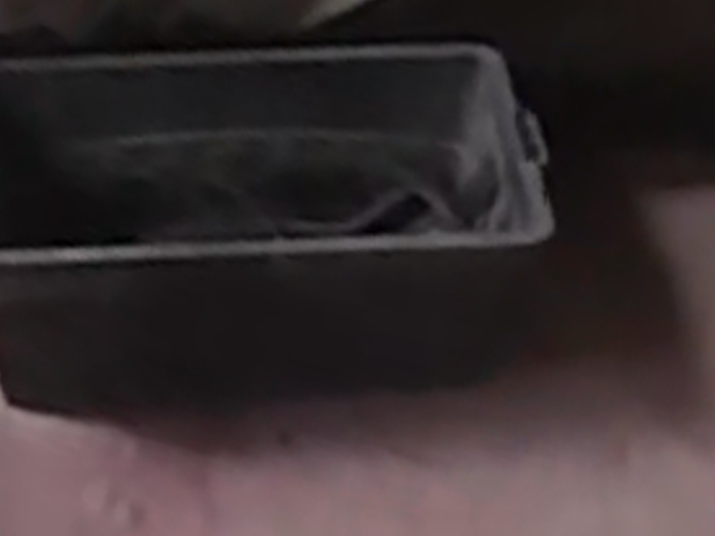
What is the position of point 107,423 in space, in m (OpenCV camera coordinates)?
(-0.243, 0.151, 1.721)

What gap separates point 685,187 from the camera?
6.492 feet

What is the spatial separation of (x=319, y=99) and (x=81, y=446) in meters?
0.43

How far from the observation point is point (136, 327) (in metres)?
1.64

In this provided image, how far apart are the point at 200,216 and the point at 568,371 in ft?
1.41

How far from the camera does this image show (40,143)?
1820 millimetres

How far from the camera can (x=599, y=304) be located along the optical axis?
173.7 centimetres

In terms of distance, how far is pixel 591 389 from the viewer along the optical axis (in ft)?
5.83

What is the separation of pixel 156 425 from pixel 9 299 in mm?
198

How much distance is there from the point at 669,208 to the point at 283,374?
48.1 centimetres

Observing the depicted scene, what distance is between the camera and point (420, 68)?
1796 mm

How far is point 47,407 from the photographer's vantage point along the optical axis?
5.661ft

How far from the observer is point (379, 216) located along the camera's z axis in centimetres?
188.9

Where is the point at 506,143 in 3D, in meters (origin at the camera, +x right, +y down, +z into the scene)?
(0.148, -0.124, 1.790)

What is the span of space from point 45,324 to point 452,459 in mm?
414

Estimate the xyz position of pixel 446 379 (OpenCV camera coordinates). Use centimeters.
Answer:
(8.6, 10.8, 174.6)

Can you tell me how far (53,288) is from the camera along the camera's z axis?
161.6cm
